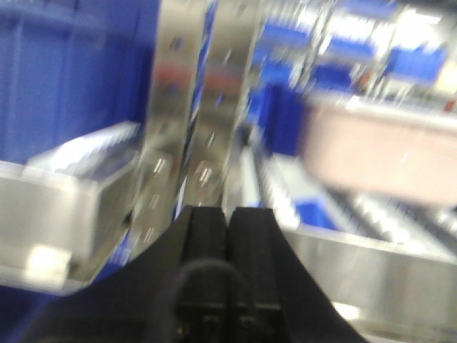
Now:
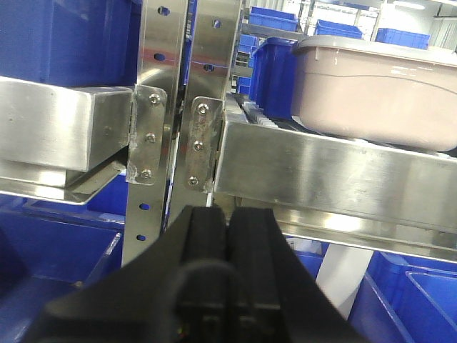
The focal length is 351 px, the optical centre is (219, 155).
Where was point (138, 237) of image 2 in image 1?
hidden
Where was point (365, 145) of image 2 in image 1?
[356, 242]
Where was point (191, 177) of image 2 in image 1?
hidden
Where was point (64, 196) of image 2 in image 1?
[66, 274]
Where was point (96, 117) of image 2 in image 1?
[98, 205]
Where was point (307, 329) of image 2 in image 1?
on the gripper
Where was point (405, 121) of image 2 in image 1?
[406, 180]
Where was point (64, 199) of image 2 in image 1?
[66, 278]
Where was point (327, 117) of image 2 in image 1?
[328, 172]
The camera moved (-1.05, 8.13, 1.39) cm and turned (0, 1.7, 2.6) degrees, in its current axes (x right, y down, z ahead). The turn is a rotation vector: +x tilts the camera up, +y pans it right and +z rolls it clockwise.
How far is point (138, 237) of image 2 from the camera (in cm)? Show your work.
Match in image 1: hidden, so can't triangulate
Depth by eye: about 47.5 cm
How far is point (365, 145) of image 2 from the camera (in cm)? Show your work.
Match in image 1: (356, 242)
Lens distortion: small
With the camera's turn undone = (356, 242) rotated by (0, -1.7, -2.6) degrees = (348, 235)
Disparity in y = 235 - 145 = 90 px
Pixels from centre = 235 - 155 = 80 px
Depth = (focal length * move down - pixels from centre * move ahead) / disparity = (351 * 8.13 - 80 * 1.39) / 90 = (2853.63 - 111.2) / 90 = 2742.43 / 90 = 30.5 cm
